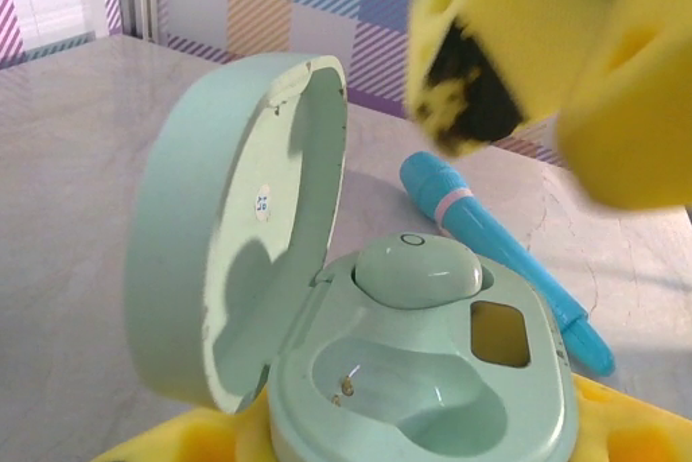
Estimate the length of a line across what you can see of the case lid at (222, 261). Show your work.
Physical span ≈ 4.1 cm
Edge pixels: (188, 400), (274, 54)
Span in pixels = √((274 - 188)² + (400 - 54)²) = 357 px
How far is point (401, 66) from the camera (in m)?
0.671
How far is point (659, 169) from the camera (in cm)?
5.8
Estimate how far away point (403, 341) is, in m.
0.073
